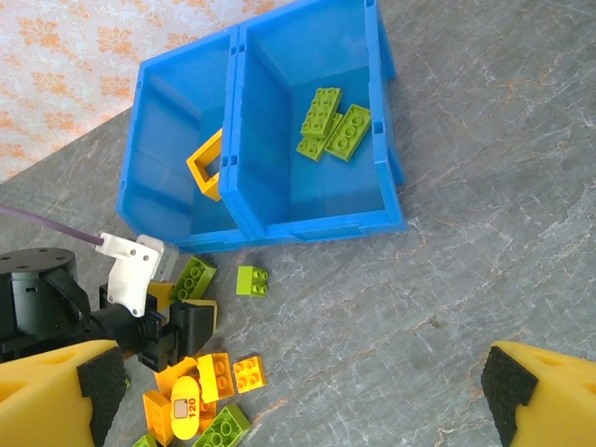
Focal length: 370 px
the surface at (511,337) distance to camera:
316 millimeters
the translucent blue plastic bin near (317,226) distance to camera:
362 millimeters
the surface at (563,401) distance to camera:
66 millimeters
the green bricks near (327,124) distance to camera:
424 millimeters
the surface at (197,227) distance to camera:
493 millimeters
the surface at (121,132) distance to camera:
628 millimeters
